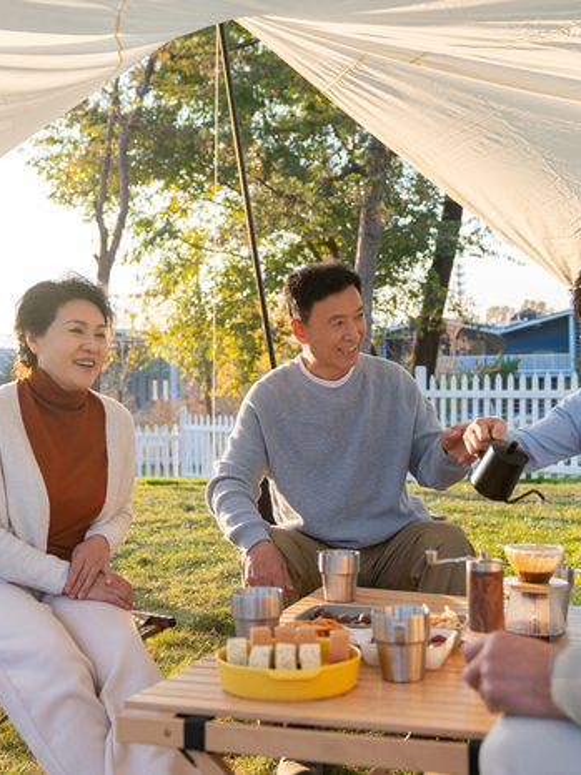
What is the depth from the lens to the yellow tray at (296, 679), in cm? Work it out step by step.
Edges: (217, 673), (358, 673)
Real span across the view: about 24.8 cm
Span in the image = 358 - 217 = 141 px
Focal length: about 860 px
Distance = focal length * real span / span in the image = 860 * 24.8 / 141 = 151.3 cm
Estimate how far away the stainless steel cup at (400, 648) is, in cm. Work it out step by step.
Edges: (400, 604), (400, 682)
Real span across the view: about 14.8 cm
Span in the image = 682 - 604 = 78 px
Distance = focal length * real span / span in the image = 860 * 14.8 / 78 = 163.2 cm
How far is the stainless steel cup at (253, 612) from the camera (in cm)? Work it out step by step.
Edges: (231, 610), (283, 610)
Real span across the view: about 10.9 cm
Span in the image = 283 - 231 = 52 px
Distance = focal length * real span / span in the image = 860 * 10.9 / 52 = 180.3 cm
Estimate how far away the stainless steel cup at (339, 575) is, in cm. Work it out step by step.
Edges: (339, 549), (339, 603)
Real span across the view: about 14.1 cm
Span in the image = 603 - 549 = 54 px
Distance = focal length * real span / span in the image = 860 * 14.1 / 54 = 224.6 cm
